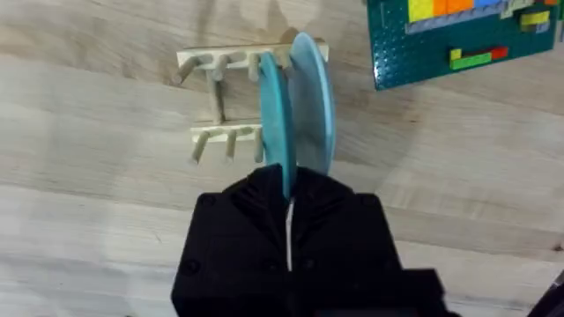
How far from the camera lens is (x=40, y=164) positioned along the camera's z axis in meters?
0.319

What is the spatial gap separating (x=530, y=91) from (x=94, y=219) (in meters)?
0.465

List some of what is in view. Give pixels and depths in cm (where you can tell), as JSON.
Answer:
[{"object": "teal plate", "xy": [275, 114]}, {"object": "pale blue plate", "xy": [313, 97], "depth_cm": 21.1}, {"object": "green baseplate", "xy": [459, 40], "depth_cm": 28.1}, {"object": "dish rack", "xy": [216, 99], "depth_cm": 28.8}]

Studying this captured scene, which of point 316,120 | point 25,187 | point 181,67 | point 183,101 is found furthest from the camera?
point 25,187

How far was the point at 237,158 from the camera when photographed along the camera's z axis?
1.071 feet

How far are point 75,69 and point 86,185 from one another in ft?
0.394

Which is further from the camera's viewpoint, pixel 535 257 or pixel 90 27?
pixel 535 257

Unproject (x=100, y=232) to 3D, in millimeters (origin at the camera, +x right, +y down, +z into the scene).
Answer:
(-207, 87, 359)

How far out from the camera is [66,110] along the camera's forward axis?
0.296 meters

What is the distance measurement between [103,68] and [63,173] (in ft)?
0.404

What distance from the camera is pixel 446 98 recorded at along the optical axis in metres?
0.310

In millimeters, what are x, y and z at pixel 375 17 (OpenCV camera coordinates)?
(75, -115, 270)

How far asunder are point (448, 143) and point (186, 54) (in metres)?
0.267

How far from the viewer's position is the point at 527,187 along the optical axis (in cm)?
36.1

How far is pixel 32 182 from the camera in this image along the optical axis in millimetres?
328

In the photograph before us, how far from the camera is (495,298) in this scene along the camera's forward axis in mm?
441

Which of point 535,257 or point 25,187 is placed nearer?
point 25,187

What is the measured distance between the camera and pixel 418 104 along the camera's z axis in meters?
0.311
